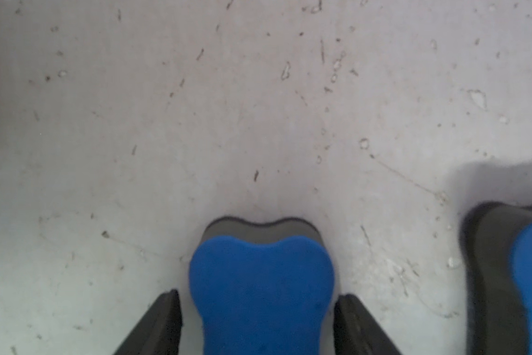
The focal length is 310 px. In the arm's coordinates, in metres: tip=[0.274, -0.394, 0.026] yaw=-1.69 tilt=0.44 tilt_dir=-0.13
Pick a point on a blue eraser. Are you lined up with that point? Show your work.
Blue eraser: pixel (260, 318)
Where the gripper would land: (261, 311)
Offset right in the image ~ -0.001 m
Offset up in the image ~ 0.007 m (measured parallel to the ground, though from here the point appears below the landing spot)
Image right, in the arm's axes = (cos(yaw), sin(yaw)) = (cos(-1.69), sin(-1.69)) = (-0.119, -0.993)
Image up, in the arm's axes = (-sin(yaw), cos(yaw)) = (0.993, -0.119)
Move = offset right * image right + offset up * image up = -0.001 * (-0.119, -0.993) + 0.007 * (0.993, -0.119) = (0.007, 0.000) m
New position = tip + move = (0.274, -0.394) + (0.007, 0.000) = (0.281, -0.394) m
Distance to move = sqrt(0.007**2 + 0.000**2) = 0.007 m
Lined up (within 0.02 m)? 0.007 < 0.02, so yes
